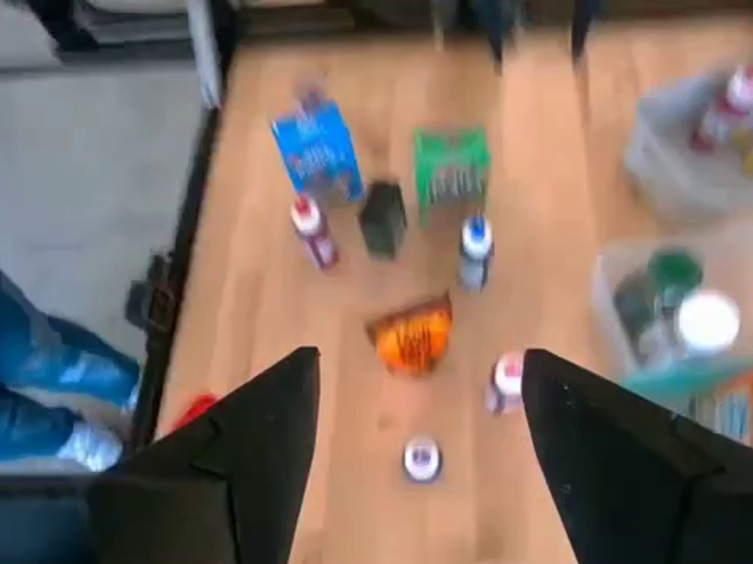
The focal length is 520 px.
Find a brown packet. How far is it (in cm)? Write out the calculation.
Position in the image: (412, 338)
Endpoints: (377, 355), (450, 329)
Apparent size = √((450 - 377)² + (355 - 329)²) = 77 px
Actual size ≈ 7.3 cm
Depth = focal length · actual size / apparent size = 520 · 7.3 / 77 = 49.3 cm
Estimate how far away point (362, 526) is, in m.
0.484
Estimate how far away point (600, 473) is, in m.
0.076
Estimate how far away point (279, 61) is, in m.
0.741
